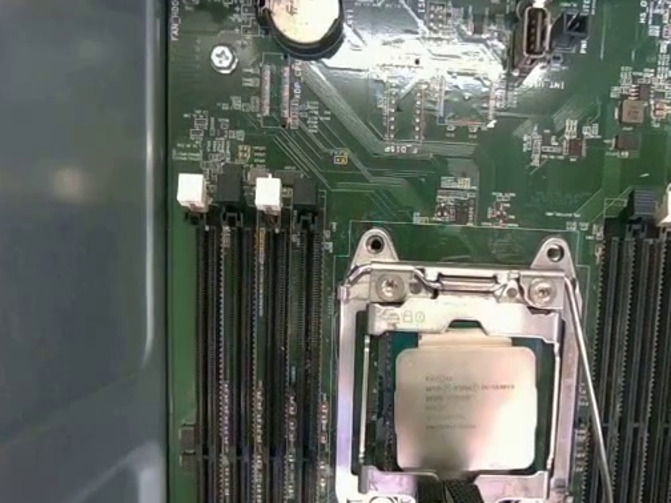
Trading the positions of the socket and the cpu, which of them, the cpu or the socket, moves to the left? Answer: the cpu
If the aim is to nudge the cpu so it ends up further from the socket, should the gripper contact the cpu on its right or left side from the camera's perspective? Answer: left
